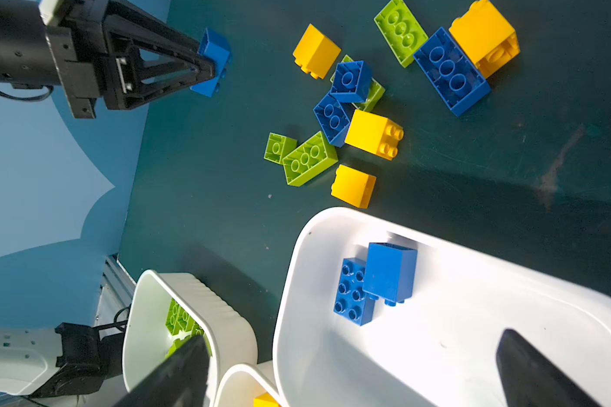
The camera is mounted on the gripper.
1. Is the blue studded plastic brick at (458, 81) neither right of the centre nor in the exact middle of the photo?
no
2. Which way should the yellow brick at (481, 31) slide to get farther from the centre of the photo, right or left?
right
